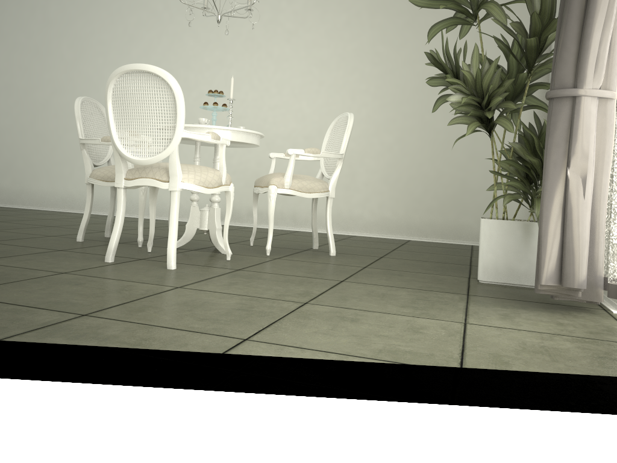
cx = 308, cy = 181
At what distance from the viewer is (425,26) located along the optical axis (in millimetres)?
5587

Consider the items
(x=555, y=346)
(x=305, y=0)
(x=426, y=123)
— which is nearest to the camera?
(x=555, y=346)

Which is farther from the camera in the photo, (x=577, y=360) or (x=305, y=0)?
(x=305, y=0)

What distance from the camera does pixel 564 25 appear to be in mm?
2134

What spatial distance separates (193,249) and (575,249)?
2442 mm

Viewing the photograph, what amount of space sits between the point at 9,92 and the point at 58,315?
21.7ft

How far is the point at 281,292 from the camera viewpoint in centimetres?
235

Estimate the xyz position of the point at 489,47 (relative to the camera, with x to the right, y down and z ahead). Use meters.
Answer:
(1.83, -1.35, 5.39)

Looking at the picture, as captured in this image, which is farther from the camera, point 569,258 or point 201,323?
point 569,258

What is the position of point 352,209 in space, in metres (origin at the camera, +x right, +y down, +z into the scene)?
(0.47, 0.31, 5.76)

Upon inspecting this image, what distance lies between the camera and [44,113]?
706cm

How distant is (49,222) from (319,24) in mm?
3495

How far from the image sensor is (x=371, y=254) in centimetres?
404

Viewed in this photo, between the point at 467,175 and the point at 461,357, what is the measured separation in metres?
4.10

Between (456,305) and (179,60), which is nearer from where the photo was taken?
(456,305)

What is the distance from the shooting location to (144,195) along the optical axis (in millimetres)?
3641

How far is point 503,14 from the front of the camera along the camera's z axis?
276 centimetres

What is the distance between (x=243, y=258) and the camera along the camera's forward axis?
3387 millimetres

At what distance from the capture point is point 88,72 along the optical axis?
22.5 feet

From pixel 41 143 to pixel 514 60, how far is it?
613 cm

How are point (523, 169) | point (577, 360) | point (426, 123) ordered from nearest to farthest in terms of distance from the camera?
point (577, 360)
point (523, 169)
point (426, 123)

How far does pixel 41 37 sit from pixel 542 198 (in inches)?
274

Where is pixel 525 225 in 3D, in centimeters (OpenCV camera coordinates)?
(117, 24, 288)
